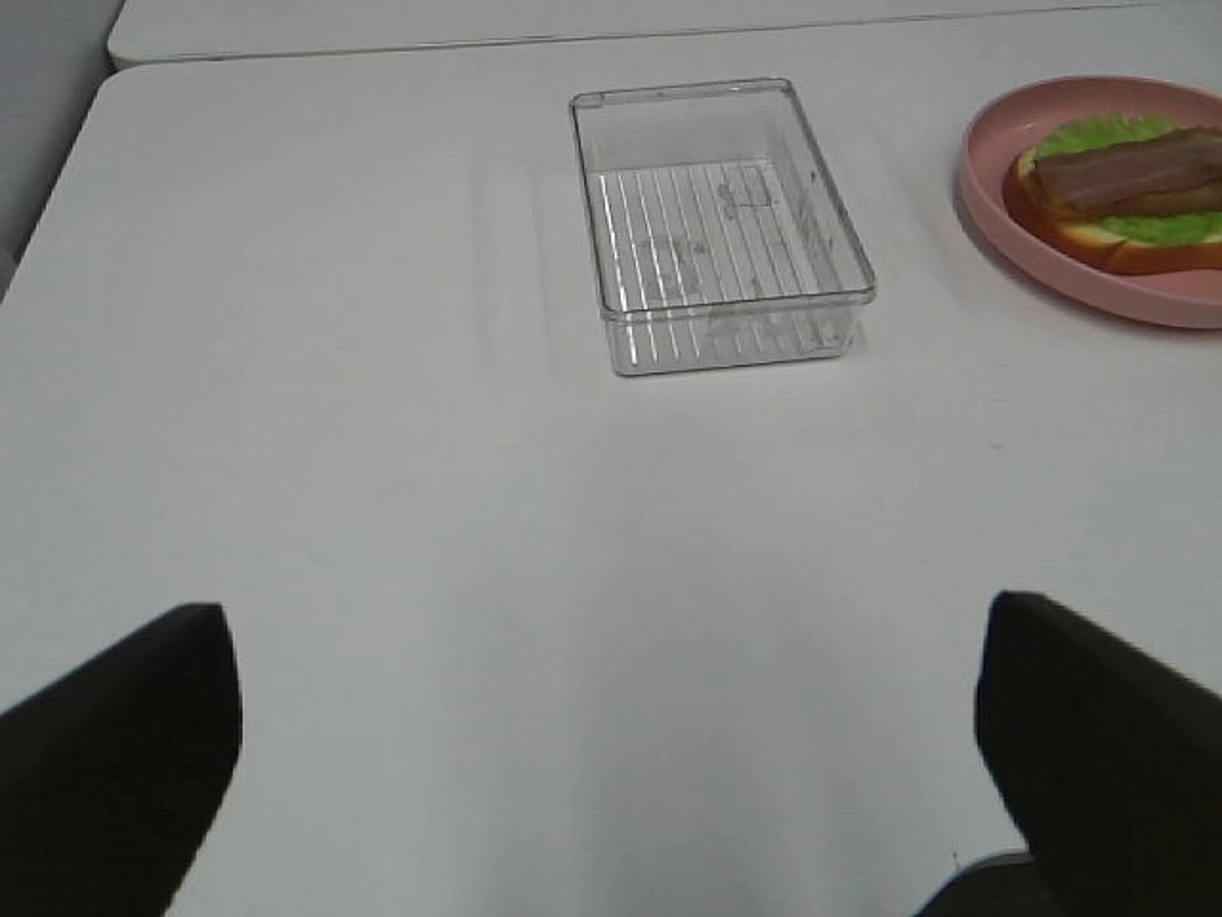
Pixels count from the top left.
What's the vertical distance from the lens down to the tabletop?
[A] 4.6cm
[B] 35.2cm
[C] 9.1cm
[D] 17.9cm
B
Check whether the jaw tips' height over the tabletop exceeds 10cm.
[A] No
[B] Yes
B
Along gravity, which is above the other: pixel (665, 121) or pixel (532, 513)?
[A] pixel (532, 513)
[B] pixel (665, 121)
B
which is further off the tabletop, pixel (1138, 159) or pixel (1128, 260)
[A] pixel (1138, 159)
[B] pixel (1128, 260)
A
